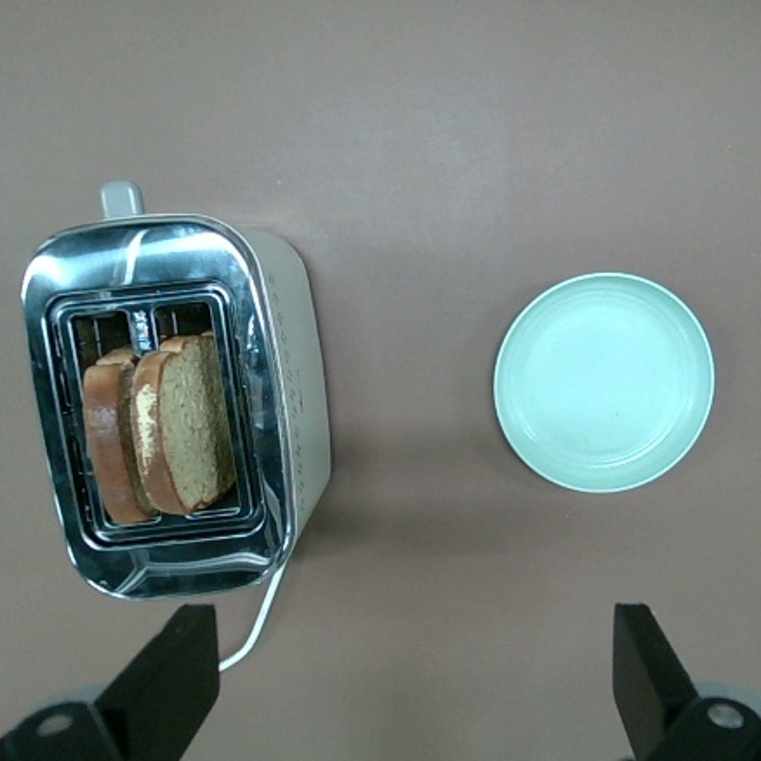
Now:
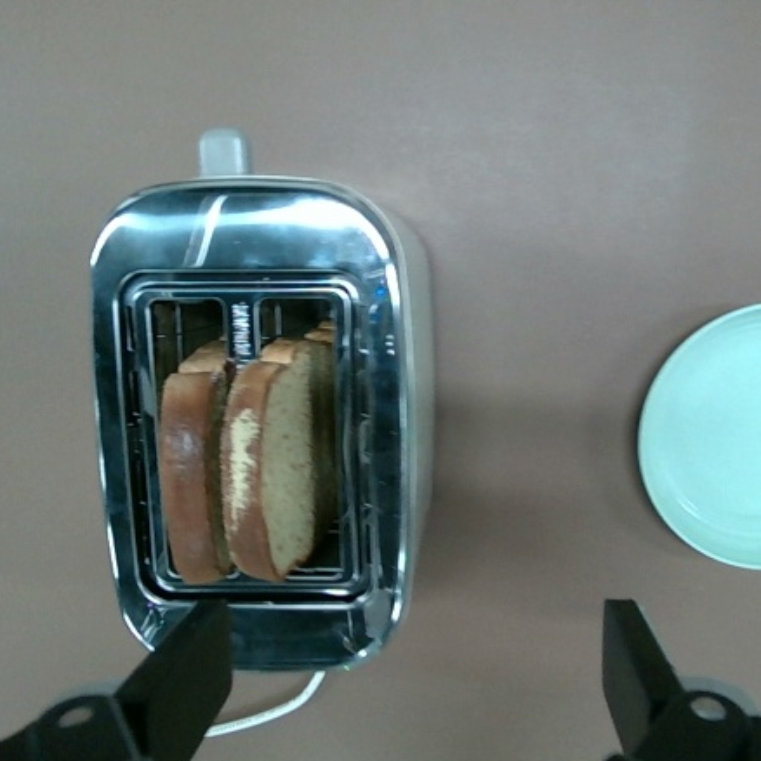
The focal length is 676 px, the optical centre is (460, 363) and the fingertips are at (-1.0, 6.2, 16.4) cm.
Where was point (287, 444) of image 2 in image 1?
[184, 411]
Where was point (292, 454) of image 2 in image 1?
[190, 419]
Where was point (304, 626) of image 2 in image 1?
[215, 553]
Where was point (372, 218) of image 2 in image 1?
[234, 239]
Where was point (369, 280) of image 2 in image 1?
[234, 284]
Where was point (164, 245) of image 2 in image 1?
[77, 274]
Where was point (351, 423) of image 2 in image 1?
[235, 393]
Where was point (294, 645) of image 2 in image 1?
[210, 571]
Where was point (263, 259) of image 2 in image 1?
[152, 277]
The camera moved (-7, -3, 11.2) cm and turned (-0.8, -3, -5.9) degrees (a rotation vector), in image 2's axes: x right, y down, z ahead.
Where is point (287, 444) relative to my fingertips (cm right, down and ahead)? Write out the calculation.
Same point in image 1: (184, 411)
Lens distortion: small
Corrected for the turn = (184, 411) rotated by (0.8, 3, 5.9) degrees = (222, 374)
Shift in y = 374 − 444 = -70 px
Pixels from centre = 374 − 363 = 11 px
Depth = (focal length × move down − pixels from centre × move ahead) / shift = (676 × (-3) − 11 × 11.2) / (-70) = (-2028 − 123.2) / (-70) = -2151.2 / (-70) = 30.7 cm
Right of the camera = (x − centre x) × depth / focal length = (287 − 460) × 30.7 / 676 = -7.9 cm
Down from the camera = (y − centre y) × depth / focal length = (444 − 363) × 30.7 / 676 = 3.7 cm
Offset = (right, down, depth) − fingertips = (-7.9, 3.7, 30.7) − (-1.0, 6.2, 16.4) = (-6.9, -2.5, 14.3) cm
Between the fingers? no
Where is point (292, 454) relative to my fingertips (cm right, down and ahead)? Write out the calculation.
Same point in image 1: (190, 419)
Lens distortion: small
Corrected for the turn = (190, 419) rotated by (0.8, 3, 5.9) degrees = (227, 383)
Shift in y = 383 − 454 = -71 px
Pixels from centre = 383 − 363 = 20 px
Depth = (focal length × move down − pixels from centre × move ahead) / shift = (676 × (-3) − 20 × 11.2) / (-71) = (-2028 − 224) / (-71) = -2252 / (-71) = 31.7 cm
Right of the camera = (x − centre x) × depth / focal length = (292 − 460) × 31.7 / 676 = -7.9 cm
Down from the camera = (y − centre y) × depth / focal length = (454 − 363) × 31.7 / 676 = 4.3 cm
Offset = (right, down, depth) − fingertips = (-7.9, 4.3, 31.7) − (-1.0, 6.2, 16.4) = (-6.9, -1.9, 15.3) cm
Between the fingers? no
